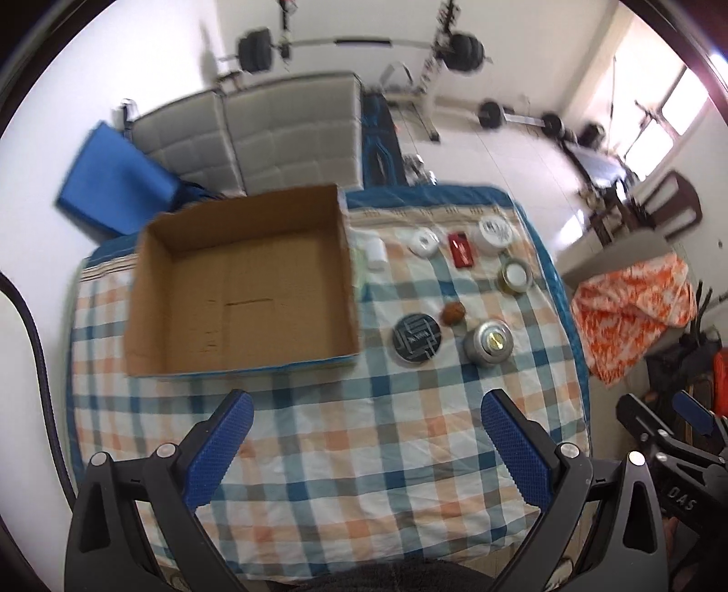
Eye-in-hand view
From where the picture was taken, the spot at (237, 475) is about 33.0 centimetres away.
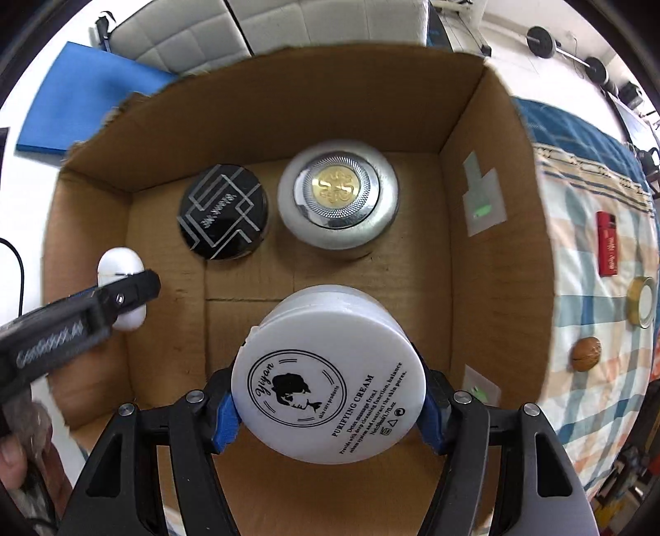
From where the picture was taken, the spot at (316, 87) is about 11.3 centimetres away.
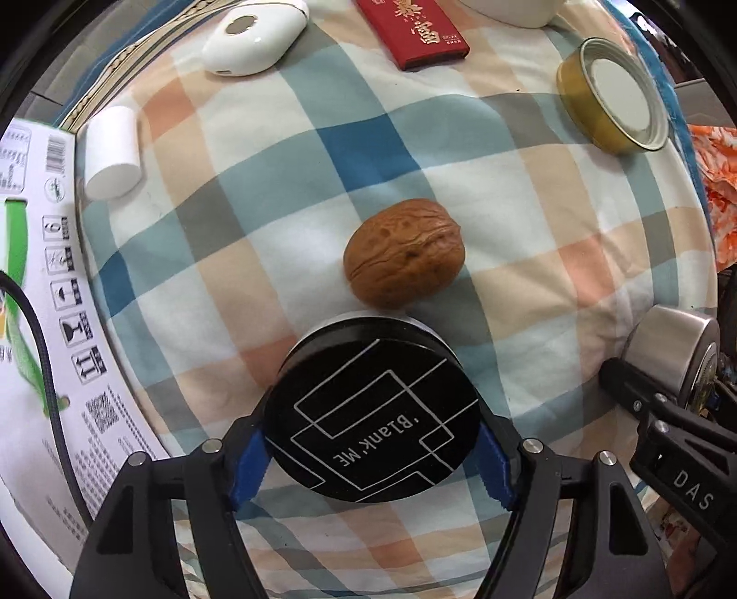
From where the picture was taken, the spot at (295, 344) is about 11.2 centimetres away.
